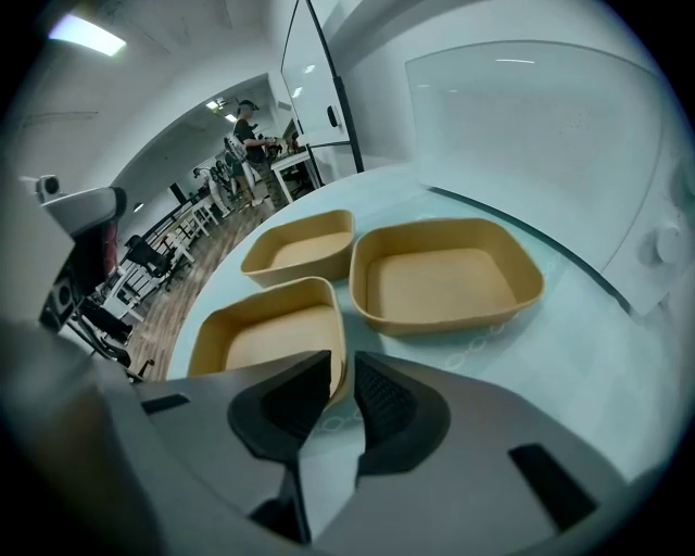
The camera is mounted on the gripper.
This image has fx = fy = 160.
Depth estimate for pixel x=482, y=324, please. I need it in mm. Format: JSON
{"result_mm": 106}
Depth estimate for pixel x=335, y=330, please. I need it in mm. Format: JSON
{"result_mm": 147}
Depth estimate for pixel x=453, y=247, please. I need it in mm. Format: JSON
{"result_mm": 181}
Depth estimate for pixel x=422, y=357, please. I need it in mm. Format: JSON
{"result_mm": 121}
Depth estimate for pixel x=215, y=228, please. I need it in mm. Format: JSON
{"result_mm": 3621}
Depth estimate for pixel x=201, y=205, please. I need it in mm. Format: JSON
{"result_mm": 3312}
